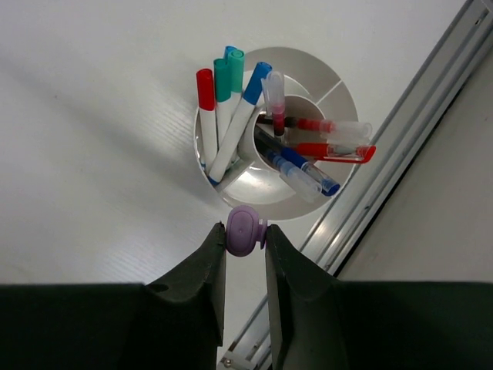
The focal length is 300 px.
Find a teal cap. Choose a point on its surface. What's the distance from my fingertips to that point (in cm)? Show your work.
Where the fingertips would meet: at (246, 232), depth ≈ 14.9 cm
Teal cap: at (221, 68), depth ≈ 21.3 cm
Forward = object depth - fingertip depth = 21.3 - 14.9 = 6.4 cm
Right of the fingertips ≈ -1.9 cm
Down from the fingertips ≈ -10.6 cm
Total distance = √(forward² + right² + down²) = √(6.4² + (-1.9)² + (-10.6)²) = 12.5 cm
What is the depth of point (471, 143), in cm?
37.2
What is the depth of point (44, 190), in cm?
30.8
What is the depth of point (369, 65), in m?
0.366
